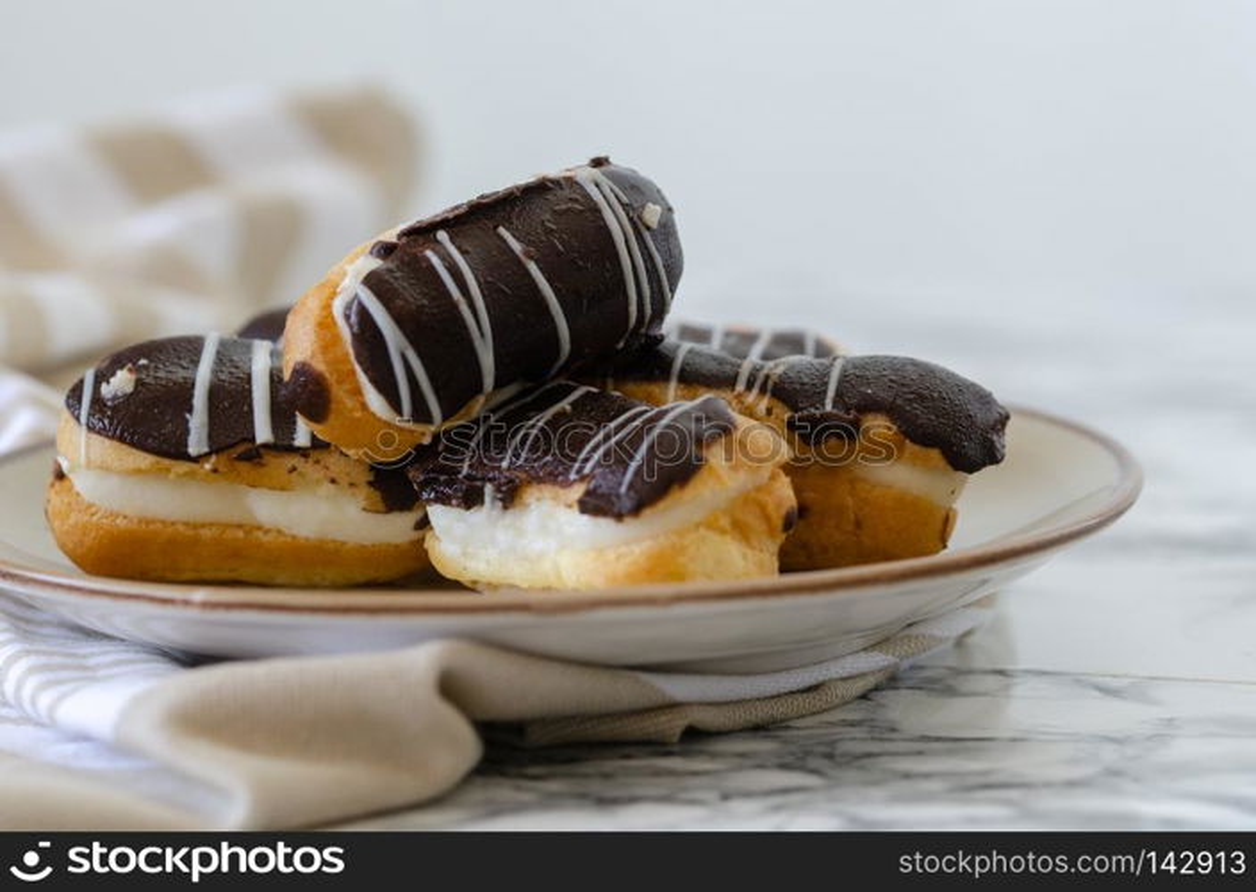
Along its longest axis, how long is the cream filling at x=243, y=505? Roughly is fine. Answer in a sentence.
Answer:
The estimate for the length of the cream filling at x=243, y=505 is 3 inches.
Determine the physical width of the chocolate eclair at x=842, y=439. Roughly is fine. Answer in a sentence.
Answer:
The chocolate eclair at x=842, y=439 measures 2 inches across.
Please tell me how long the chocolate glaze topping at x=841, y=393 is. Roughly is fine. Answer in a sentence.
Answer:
Lengthwise, the chocolate glaze topping at x=841, y=393 comes in at around 3 inches.
